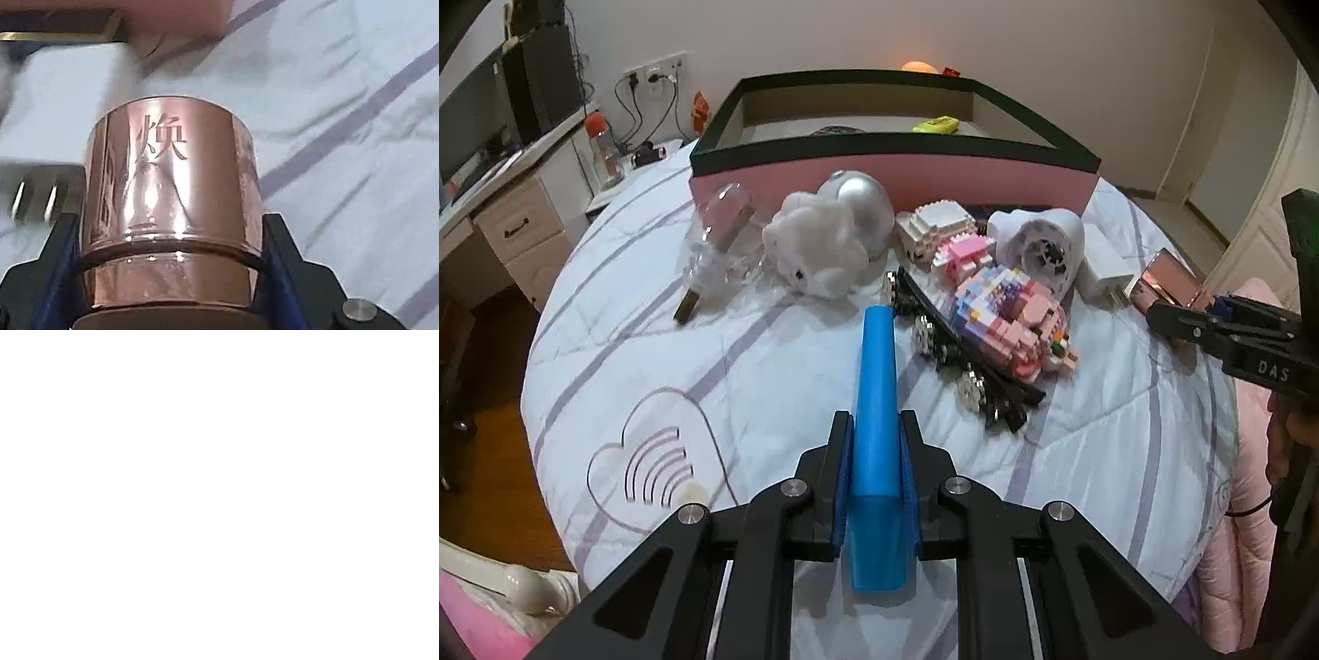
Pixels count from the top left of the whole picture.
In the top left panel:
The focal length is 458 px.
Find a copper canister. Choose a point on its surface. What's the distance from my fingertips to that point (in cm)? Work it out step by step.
Where the fingertips would meet: pixel (170, 237), depth ≈ 12.9 cm
Copper canister: pixel (169, 205), depth ≈ 8.7 cm
Forward = object depth - fingertip depth = 8.7 - 12.9 = -4.2 cm
Right of the fingertips ≈ -0.1 cm
Down from the fingertips ≈ -1.8 cm
Total distance = sqrt(forward^2 + right^2 + down^2) = sqrt((-4.2)^2 + (-0.1)^2 + (-1.8)^2) = 4.6 cm
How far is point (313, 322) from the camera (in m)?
0.072
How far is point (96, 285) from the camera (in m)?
0.082
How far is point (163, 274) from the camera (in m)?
0.078
